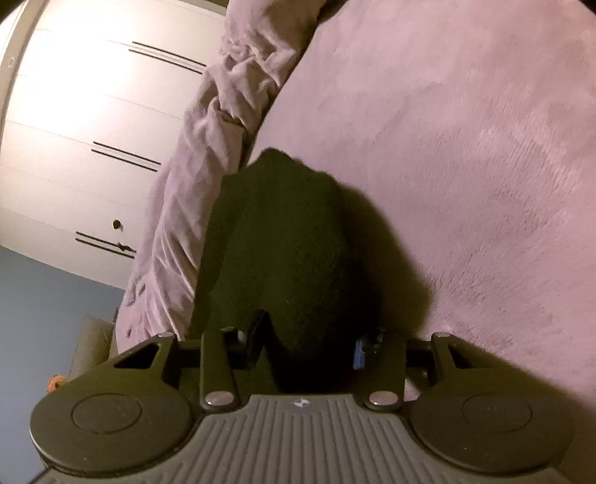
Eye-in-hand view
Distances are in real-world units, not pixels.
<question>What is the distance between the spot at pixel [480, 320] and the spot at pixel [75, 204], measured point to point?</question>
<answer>Roughly 252.7 cm.</answer>
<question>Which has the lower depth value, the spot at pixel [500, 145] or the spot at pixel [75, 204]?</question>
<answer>The spot at pixel [500, 145] is the nearer one.</answer>
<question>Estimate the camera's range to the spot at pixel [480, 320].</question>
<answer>That's 8.6 cm.</answer>
